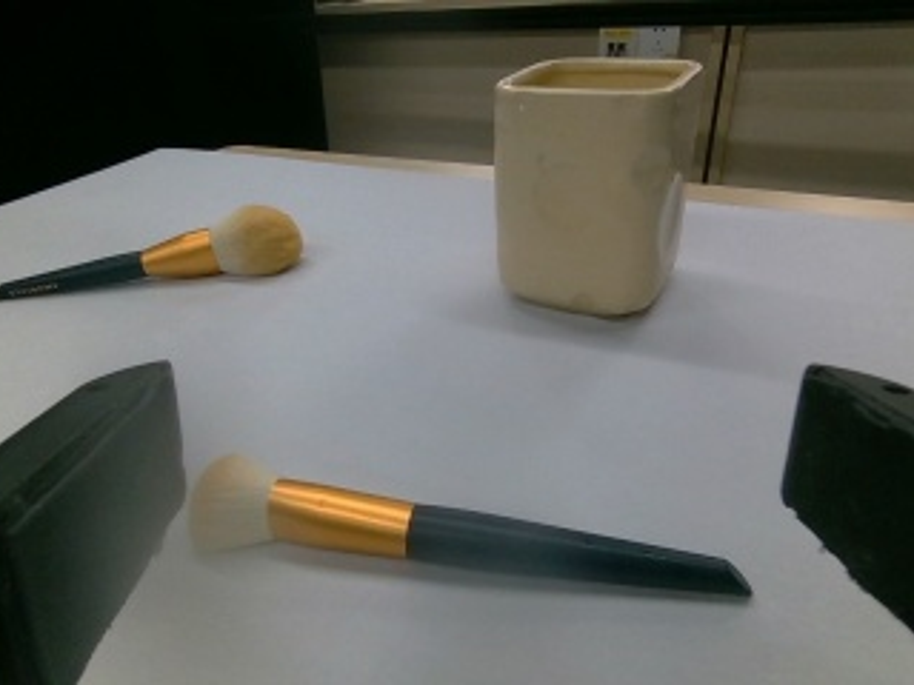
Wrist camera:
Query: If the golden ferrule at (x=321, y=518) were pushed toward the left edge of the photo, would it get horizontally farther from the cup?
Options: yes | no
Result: yes
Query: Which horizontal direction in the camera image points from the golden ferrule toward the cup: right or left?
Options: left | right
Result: right
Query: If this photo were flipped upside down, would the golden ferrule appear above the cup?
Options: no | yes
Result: yes
